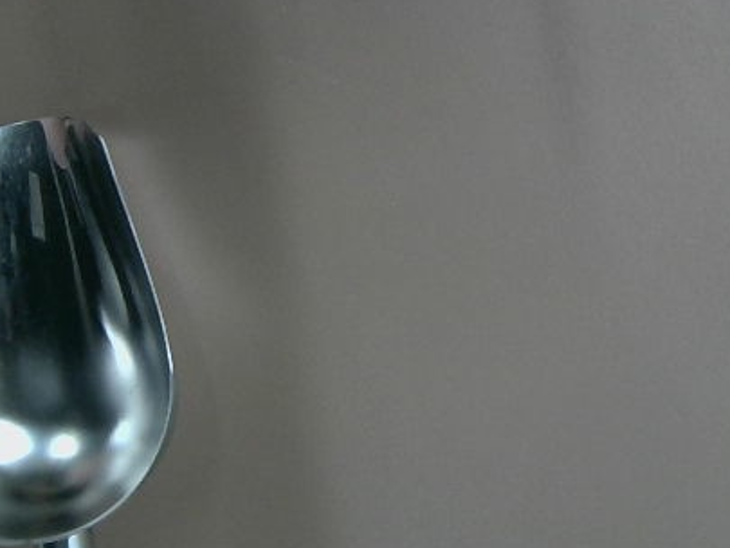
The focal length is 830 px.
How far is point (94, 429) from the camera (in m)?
0.297
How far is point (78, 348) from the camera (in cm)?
30.0
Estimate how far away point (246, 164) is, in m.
0.322
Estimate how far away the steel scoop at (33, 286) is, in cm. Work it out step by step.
Actual size ≈ 14.8 cm
Edge pixels: (33, 121), (33, 541)
Size in pixels = 541 - 121 = 420 px
Depth = focal length * actual size / size in pixels = 830 * 14.8 / 420 = 29.2 cm
